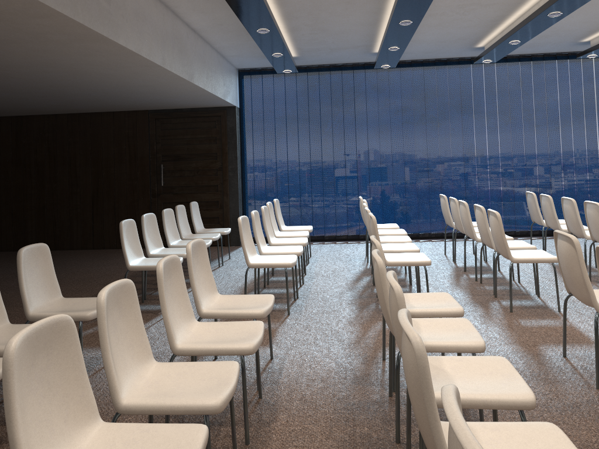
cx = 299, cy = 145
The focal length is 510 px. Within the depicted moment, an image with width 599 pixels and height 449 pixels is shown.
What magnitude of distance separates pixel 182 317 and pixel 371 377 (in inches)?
51.2

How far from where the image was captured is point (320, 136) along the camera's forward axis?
30.0 feet

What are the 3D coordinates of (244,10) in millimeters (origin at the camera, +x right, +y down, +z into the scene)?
(-536, -1325, 5024)

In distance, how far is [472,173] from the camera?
8.91m

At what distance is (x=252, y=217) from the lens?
5.48 metres

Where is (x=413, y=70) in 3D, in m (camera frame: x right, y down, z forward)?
(2.01, -1.32, 9.01)

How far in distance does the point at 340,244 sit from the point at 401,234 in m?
2.40

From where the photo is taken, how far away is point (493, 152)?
349 inches

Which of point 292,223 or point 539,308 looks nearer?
point 539,308

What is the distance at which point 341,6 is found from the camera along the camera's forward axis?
5.76m

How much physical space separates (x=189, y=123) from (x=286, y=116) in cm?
173

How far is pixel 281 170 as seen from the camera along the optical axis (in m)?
9.16

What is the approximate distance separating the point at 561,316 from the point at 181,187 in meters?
6.45

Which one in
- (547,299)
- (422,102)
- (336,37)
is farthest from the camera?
(422,102)

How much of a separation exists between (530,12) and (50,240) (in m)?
8.54

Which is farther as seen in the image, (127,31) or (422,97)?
(422,97)

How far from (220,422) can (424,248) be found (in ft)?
19.1

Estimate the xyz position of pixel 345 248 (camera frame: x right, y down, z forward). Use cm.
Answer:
(74, 167, 830)

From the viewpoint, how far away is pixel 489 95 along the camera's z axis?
8.90 metres

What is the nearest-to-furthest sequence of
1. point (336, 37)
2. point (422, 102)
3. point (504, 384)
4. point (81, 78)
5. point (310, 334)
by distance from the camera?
point (504, 384) → point (310, 334) → point (81, 78) → point (336, 37) → point (422, 102)

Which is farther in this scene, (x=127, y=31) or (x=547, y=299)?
(x=547, y=299)

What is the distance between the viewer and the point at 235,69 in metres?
9.13

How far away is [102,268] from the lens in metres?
7.39
